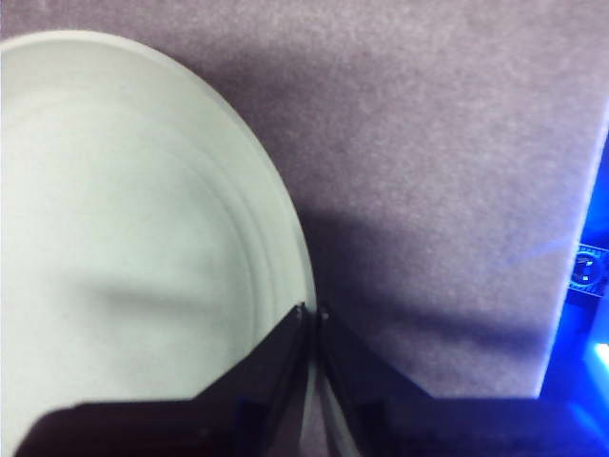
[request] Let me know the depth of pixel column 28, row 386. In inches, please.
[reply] That's 7.0 in.
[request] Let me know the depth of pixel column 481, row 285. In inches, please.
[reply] That's 5.3 in.
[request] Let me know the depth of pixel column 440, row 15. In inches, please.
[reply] That's 5.4 in.
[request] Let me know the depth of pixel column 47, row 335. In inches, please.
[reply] That's 7.0 in.
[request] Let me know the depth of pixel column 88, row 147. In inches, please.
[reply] That's 6.6 in.
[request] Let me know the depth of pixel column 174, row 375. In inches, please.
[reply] That's 6.5 in.
